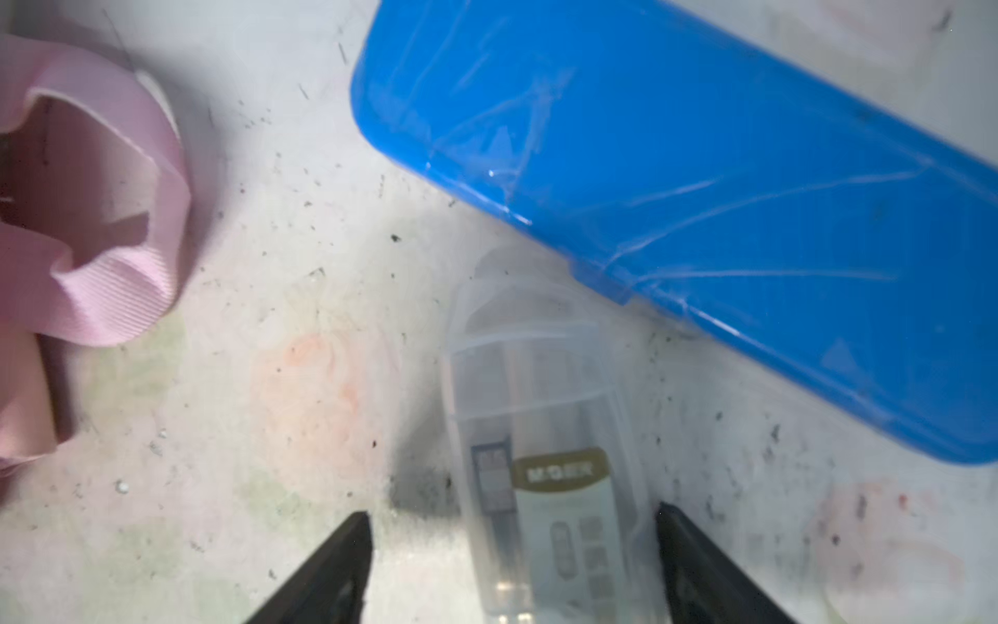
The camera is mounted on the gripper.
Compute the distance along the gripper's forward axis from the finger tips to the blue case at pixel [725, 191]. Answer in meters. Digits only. 0.015
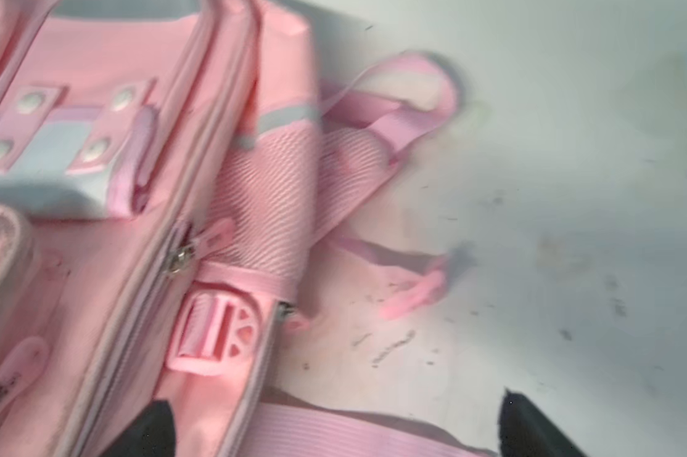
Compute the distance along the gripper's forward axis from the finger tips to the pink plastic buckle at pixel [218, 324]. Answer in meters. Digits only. 0.078
